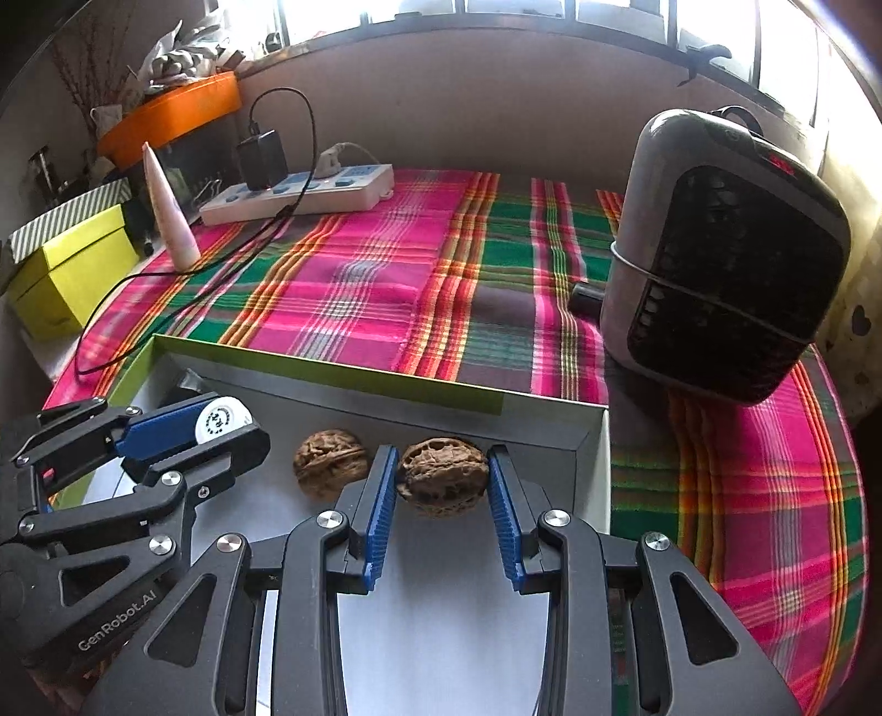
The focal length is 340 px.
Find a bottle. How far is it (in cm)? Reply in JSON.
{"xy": [179, 239], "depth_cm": 24.5}
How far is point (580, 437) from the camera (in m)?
0.12
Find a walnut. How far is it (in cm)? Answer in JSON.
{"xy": [442, 473], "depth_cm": 10.2}
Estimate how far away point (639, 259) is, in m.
0.11
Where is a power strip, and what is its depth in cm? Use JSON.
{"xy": [353, 190], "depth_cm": 27.5}
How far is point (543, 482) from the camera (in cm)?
12.5
